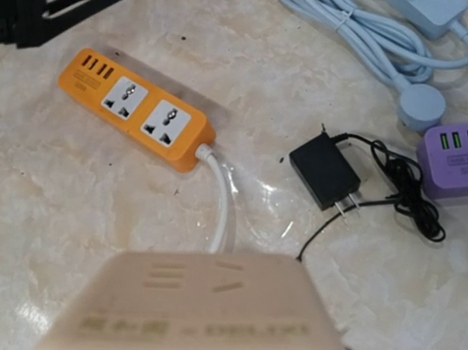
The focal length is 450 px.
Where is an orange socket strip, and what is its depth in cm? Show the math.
Position in the image: (161, 121)
Edge pixels: (121, 131), (153, 84)
Span in pixels = sqrt((153 - 121)^2 + (131 - 84)^2) = 57 px
Real span: about 5.0 cm
Depth = focal length * real span / span in pixels = 450 * 5.0 / 57 = 39.5 cm
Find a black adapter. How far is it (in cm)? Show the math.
Position in the image: (320, 164)
Edge pixels: (307, 143), (343, 198)
Span in pixels = sqrt((343 - 307)^2 + (198 - 143)^2) = 66 px
Real span: about 5.1 cm
Depth = focal length * real span / span in pixels = 450 * 5.1 / 66 = 34.8 cm
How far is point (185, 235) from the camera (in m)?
0.368
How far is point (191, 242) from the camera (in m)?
0.365
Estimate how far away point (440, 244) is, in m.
0.309
